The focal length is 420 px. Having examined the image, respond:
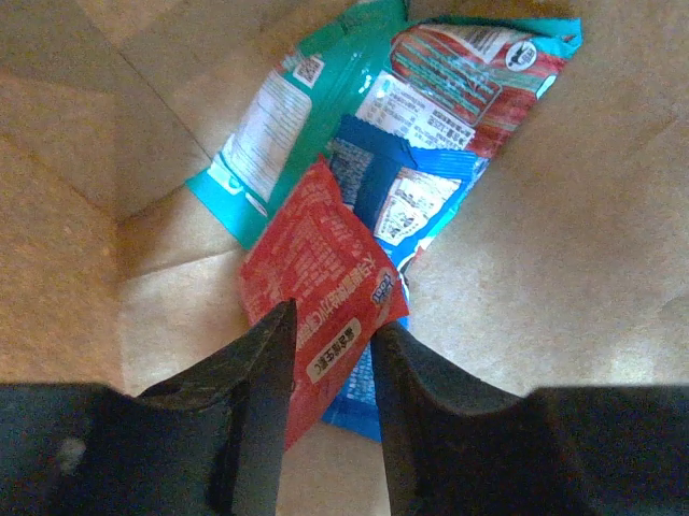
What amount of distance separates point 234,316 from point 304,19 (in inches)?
6.30

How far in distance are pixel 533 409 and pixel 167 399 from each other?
5.6 cm

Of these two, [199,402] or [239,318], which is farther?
[239,318]

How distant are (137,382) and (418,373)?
0.702ft

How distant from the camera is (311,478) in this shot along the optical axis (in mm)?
231

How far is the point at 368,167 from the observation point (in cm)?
18.5

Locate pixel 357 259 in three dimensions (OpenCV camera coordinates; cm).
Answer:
(0.7, 0.0, 14.2)

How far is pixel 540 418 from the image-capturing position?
1.26 inches

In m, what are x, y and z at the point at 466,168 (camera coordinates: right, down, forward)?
(0.053, -0.038, 0.170)

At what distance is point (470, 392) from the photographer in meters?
0.073

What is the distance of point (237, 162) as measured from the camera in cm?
23.1

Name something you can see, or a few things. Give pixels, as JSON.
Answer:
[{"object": "teal packet", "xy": [285, 119]}, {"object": "red-and-white packet", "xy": [474, 70]}, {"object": "blue packet", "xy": [409, 194]}, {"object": "red packet", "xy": [318, 263]}]

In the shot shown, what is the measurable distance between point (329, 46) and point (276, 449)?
0.173 meters

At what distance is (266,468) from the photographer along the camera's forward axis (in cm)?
8.8

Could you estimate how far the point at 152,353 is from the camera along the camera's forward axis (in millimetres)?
247

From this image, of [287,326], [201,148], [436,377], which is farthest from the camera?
[201,148]

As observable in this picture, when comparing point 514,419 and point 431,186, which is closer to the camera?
point 514,419

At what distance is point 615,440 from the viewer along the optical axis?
1.22 inches
